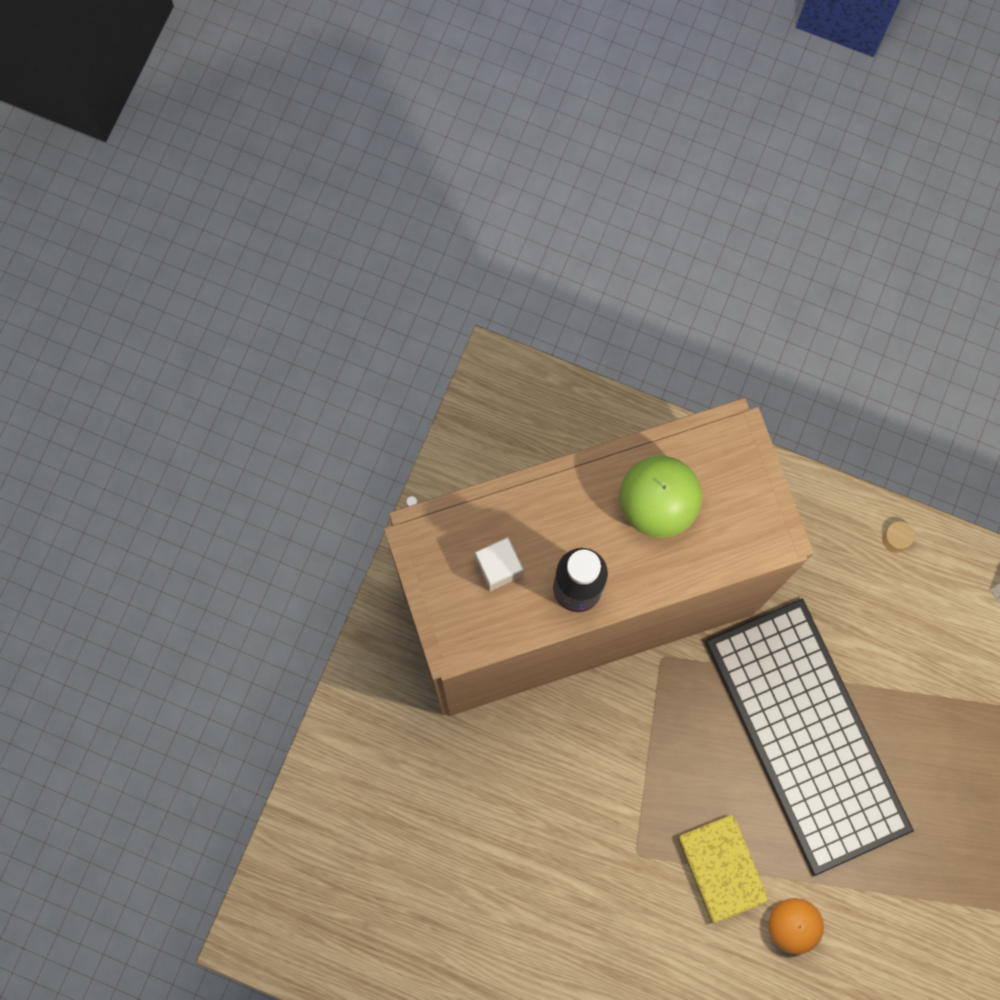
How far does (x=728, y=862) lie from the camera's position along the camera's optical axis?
6.664 ft

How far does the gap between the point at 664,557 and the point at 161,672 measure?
52.02 inches

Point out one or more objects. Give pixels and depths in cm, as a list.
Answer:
- bottle (580, 579): 162.7 cm
- cylinder (898, 537): 211.5 cm

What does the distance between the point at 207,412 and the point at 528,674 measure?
1.183m

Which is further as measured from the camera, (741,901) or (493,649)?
(741,901)

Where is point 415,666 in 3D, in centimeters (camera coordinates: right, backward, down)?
(-10.1, -210.5, 20.0)

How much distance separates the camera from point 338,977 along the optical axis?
202.7 cm

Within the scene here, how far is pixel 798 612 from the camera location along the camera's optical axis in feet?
6.897

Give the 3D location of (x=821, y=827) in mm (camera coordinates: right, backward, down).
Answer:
(375, -2048, 382)

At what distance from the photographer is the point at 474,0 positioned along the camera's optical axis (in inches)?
122.28

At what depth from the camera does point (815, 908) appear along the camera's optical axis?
2006 millimetres

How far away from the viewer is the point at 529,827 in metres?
2.065

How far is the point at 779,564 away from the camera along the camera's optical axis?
1756mm

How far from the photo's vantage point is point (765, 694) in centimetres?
208.1

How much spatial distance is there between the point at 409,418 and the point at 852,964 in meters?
1.262

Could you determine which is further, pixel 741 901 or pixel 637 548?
pixel 741 901

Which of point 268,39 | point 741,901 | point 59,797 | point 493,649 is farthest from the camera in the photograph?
point 268,39

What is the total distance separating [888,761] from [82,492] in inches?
57.32
